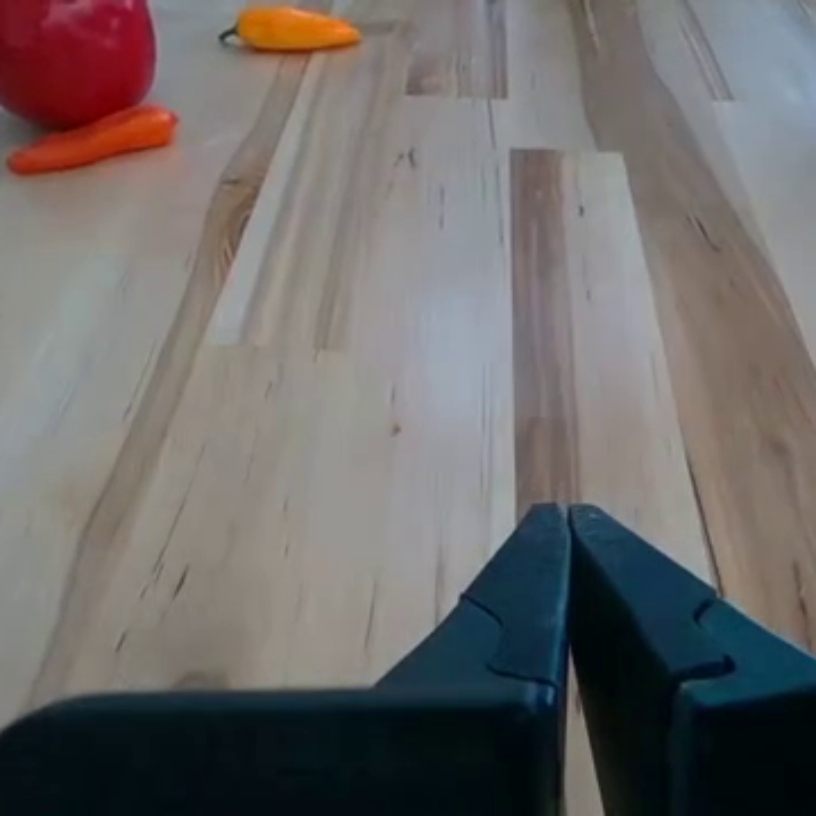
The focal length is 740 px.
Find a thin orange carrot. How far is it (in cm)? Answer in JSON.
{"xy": [139, 128], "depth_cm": 26.2}
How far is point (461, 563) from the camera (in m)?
0.17
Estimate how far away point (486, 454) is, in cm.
18.6
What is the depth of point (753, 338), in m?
0.22
